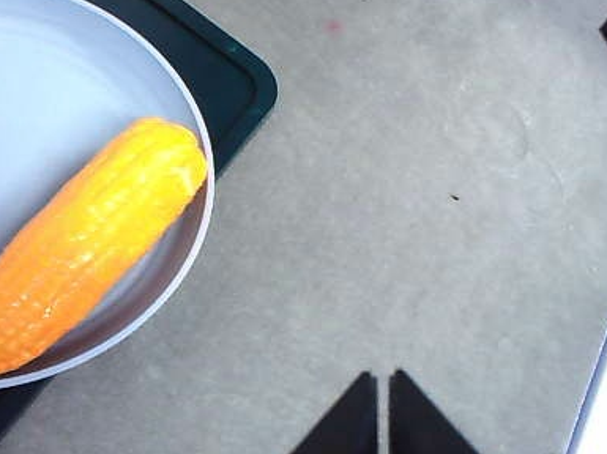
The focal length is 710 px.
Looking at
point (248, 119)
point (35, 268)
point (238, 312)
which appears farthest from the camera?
point (248, 119)

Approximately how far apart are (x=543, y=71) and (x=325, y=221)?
216mm

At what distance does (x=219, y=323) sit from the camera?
1.227ft

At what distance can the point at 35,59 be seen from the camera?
0.385 m

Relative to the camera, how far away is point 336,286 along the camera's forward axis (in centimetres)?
40.1

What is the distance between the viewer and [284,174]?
41.8 centimetres

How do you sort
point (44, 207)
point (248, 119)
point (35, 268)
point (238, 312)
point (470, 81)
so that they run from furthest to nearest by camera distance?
point (470, 81) → point (248, 119) → point (238, 312) → point (44, 207) → point (35, 268)

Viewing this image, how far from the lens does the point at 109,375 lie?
13.72 inches

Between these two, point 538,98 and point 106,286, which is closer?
point 106,286

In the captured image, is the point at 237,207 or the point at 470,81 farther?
the point at 470,81

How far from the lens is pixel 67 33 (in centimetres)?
38.3

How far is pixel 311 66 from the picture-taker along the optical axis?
45.1 cm

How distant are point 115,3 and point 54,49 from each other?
0.056 m

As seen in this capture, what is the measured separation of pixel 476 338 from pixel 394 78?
177 millimetres

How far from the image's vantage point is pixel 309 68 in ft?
1.477

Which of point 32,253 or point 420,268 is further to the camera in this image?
point 420,268

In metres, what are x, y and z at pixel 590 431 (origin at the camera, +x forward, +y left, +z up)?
(0.407, -0.168, -0.120)

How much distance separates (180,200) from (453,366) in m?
0.180

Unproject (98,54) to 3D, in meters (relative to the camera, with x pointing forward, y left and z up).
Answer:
(0.384, 0.105, 0.089)

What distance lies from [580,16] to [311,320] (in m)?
0.336

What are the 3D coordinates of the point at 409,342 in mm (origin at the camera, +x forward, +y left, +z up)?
(400, -59, -66)

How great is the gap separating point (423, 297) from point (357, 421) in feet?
1.047

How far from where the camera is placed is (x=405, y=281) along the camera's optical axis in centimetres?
41.4
